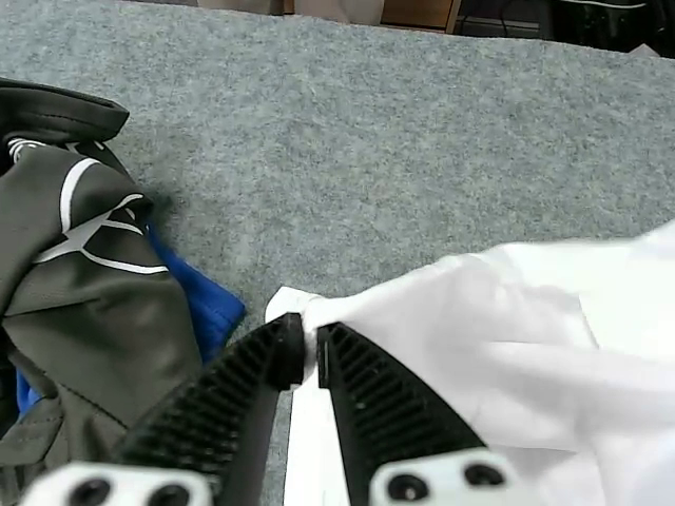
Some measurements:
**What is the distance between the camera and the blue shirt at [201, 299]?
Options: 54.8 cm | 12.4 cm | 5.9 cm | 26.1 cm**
26.1 cm

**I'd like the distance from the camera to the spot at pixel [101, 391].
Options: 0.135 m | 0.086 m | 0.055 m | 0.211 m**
0.211 m

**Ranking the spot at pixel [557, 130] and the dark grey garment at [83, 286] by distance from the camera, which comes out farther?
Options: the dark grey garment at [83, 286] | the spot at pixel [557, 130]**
the spot at pixel [557, 130]

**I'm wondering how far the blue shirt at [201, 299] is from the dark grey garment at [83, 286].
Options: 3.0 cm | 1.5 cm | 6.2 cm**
6.2 cm

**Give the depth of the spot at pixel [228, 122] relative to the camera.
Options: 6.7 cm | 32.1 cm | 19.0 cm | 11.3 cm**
32.1 cm

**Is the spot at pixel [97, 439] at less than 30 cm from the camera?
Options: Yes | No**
Yes

